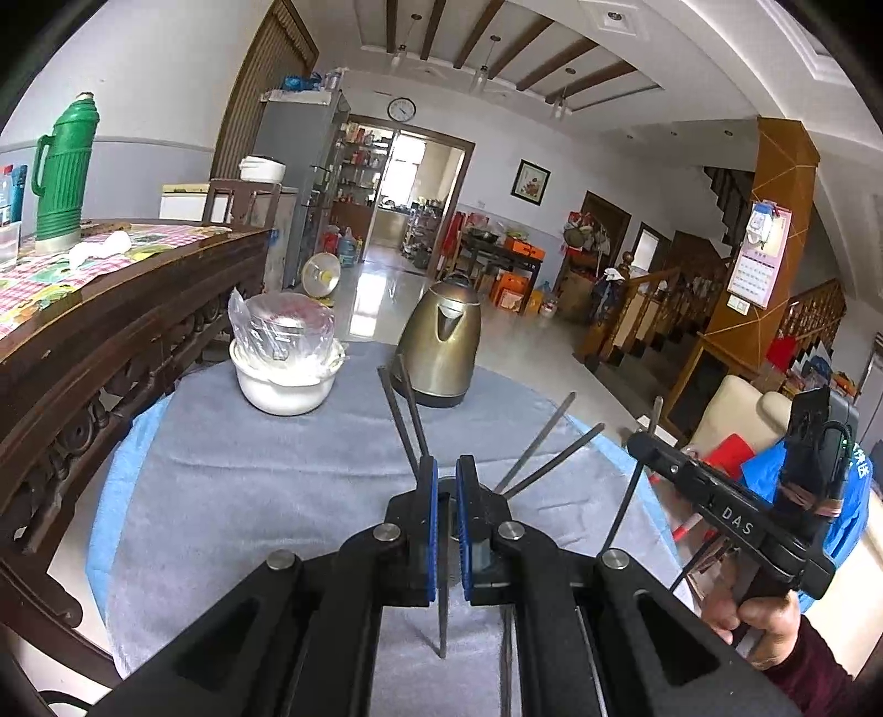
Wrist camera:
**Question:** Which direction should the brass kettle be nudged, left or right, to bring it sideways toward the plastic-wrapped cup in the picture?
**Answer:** left

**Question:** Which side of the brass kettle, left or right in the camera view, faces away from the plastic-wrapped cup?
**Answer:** right

